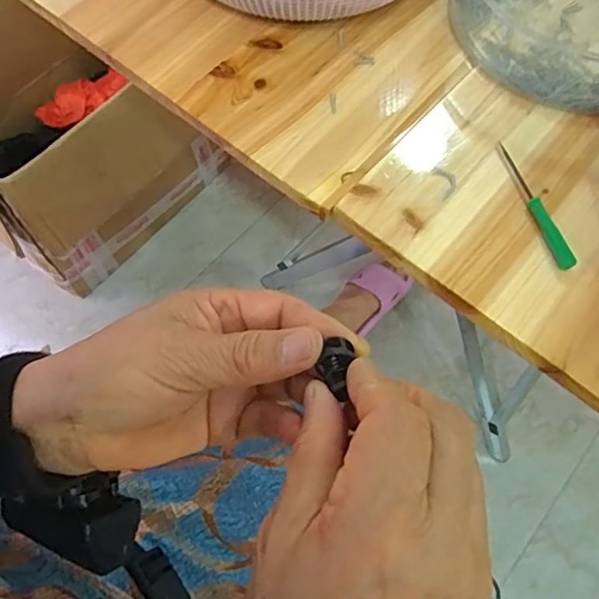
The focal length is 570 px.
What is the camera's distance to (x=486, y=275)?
340mm

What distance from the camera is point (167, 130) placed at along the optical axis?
3.344ft

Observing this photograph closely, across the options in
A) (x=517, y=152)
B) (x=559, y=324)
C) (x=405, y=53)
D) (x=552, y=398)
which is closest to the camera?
(x=559, y=324)

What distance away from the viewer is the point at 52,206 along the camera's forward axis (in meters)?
0.918

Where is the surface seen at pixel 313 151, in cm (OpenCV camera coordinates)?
(0.9, -9.9, 38.1)

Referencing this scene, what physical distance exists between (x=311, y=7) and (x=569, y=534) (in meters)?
0.999

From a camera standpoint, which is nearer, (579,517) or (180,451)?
(180,451)

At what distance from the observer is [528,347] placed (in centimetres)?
32.2

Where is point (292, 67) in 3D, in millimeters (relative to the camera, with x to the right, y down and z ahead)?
(-5, -169, 414)

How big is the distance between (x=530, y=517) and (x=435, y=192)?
86.9 centimetres

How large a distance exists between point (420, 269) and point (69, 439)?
0.212 m

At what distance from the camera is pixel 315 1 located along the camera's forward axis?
396mm

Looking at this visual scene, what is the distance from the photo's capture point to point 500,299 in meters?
0.333

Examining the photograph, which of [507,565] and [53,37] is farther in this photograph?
[53,37]

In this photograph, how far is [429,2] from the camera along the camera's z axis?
443 millimetres

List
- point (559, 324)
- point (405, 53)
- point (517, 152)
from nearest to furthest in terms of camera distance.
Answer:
point (559, 324) → point (517, 152) → point (405, 53)

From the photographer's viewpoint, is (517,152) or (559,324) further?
(517,152)

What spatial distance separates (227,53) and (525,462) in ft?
3.063

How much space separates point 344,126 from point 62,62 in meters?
1.110

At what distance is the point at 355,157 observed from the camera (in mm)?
379

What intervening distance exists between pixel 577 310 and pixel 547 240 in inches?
1.86

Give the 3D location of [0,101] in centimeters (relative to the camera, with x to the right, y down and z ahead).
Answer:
(-63.9, -42.3, 121.5)

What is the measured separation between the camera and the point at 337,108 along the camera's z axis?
39.6 cm
